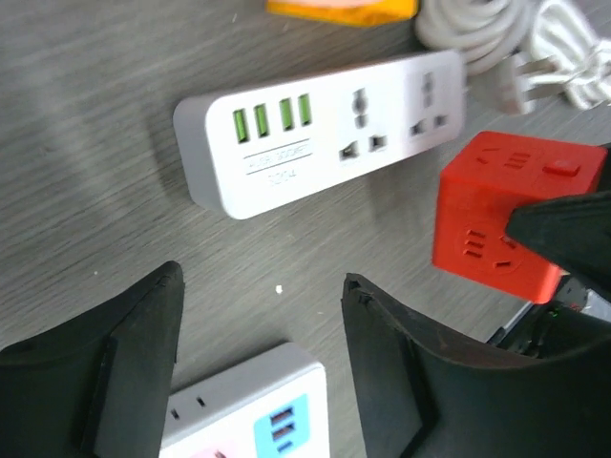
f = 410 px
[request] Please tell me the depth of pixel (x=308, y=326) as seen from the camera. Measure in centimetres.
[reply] 24.7 centimetres
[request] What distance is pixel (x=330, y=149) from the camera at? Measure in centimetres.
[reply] 18.6 centimetres
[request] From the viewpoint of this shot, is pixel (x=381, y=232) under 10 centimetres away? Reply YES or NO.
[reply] NO
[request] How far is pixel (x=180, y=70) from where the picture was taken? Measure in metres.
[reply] 0.166 metres
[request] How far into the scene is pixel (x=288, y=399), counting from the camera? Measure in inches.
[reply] 8.1 inches
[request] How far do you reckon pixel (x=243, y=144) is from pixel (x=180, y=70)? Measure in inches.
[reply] 1.7 inches
